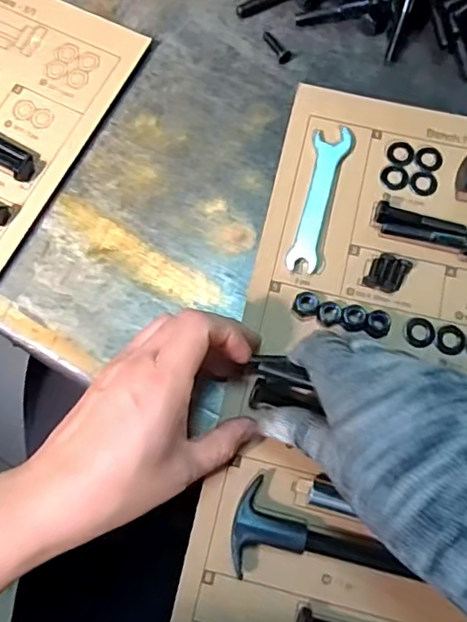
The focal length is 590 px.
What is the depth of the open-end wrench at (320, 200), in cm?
41.3
